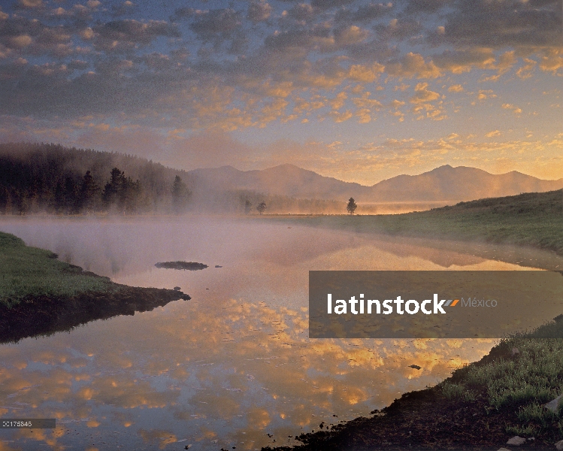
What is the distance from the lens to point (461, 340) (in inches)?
659

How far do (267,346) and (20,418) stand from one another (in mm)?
7972

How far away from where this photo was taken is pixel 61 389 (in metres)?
12.4

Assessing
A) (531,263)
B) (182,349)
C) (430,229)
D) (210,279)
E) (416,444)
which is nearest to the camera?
(416,444)

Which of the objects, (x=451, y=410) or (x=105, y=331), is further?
(x=105, y=331)

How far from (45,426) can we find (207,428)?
12.3 feet

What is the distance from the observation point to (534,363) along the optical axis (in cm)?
1248

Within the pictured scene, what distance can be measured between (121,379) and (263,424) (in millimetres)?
5062

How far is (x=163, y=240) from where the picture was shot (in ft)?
224

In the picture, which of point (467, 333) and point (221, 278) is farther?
point (221, 278)

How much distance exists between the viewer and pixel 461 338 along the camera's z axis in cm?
1695

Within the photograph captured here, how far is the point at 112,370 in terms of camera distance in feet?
45.1

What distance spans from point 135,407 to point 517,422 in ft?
29.5

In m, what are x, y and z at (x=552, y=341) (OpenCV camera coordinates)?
(8.73, 3.75, 14.14)

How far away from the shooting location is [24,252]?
129 feet

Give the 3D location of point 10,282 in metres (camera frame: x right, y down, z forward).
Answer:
(-14.63, 3.07, 23.70)

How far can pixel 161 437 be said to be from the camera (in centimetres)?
977

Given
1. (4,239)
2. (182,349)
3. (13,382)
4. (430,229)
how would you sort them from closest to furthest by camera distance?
(13,382)
(182,349)
(4,239)
(430,229)

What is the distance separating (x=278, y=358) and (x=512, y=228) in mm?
57904

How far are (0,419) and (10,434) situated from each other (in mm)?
887

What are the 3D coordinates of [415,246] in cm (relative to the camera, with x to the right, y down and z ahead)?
(1711, 274, 5606)

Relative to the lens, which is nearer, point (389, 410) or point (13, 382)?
point (389, 410)

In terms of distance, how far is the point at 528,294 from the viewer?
25031 millimetres
